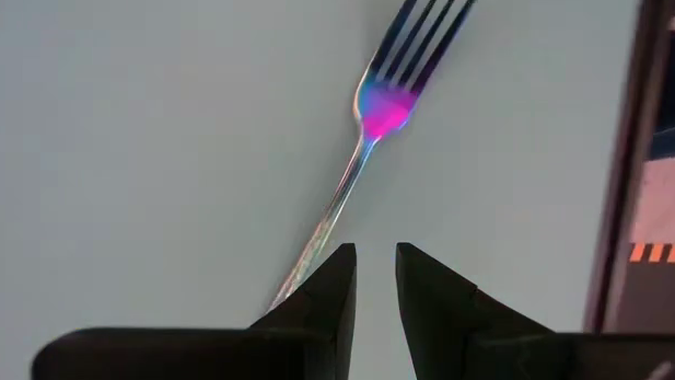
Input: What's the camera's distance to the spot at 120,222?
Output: 149 millimetres.
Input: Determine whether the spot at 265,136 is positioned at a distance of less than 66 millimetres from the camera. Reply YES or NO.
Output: NO.
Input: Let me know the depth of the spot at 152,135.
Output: 144 millimetres.
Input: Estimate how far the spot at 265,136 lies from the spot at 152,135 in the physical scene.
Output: 45 millimetres.
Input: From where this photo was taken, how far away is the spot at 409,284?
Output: 87 millimetres.
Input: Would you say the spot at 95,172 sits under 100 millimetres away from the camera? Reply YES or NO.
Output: NO.
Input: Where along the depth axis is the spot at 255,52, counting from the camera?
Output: 142 millimetres.
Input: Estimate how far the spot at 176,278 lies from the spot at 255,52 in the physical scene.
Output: 103 millimetres.
